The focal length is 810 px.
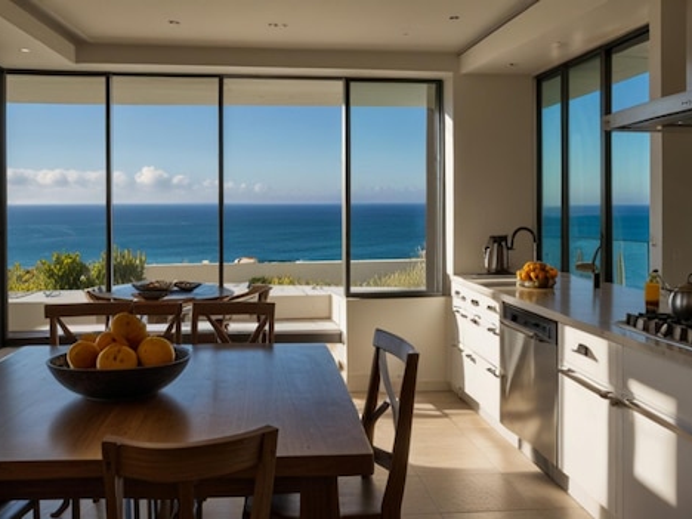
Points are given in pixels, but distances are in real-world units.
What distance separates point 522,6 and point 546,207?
69.3 inches

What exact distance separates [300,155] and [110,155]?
62.2 inches

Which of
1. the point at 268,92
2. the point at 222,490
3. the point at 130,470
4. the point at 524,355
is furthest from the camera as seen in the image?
the point at 268,92

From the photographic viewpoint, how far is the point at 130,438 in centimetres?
198

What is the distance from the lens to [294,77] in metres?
6.47

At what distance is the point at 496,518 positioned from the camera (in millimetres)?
3681

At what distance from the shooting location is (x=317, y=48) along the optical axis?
19.9 feet

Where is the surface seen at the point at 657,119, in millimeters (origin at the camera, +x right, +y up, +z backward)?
(1290, 582, -3340)

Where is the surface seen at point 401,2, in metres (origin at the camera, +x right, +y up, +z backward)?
(0.33, 1.52, -4.78)

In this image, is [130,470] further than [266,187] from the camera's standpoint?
No

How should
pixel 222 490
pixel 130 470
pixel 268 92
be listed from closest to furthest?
pixel 130 470 < pixel 222 490 < pixel 268 92

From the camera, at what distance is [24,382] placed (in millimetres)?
2672

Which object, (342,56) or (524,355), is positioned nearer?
(524,355)

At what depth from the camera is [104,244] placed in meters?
6.41

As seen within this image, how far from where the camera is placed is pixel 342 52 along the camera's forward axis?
614cm

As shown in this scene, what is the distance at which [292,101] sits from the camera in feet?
21.9

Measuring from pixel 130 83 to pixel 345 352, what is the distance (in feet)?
8.80

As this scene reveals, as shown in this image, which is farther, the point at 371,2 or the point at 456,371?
the point at 456,371

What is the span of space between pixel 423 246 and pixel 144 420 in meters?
4.60

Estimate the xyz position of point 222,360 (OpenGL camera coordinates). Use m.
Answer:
(-0.47, -0.38, -3.08)

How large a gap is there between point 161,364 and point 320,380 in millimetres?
552

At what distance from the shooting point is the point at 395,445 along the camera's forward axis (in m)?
2.38

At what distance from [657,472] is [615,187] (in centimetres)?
259
